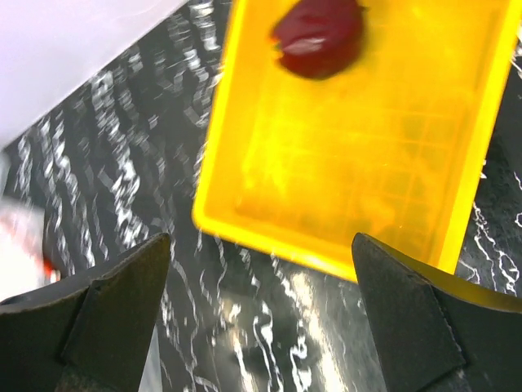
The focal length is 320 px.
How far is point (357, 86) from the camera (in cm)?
32.8
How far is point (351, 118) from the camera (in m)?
0.33
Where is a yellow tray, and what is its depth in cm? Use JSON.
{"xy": [367, 163], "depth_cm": 32.3}
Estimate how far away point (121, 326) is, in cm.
9.9
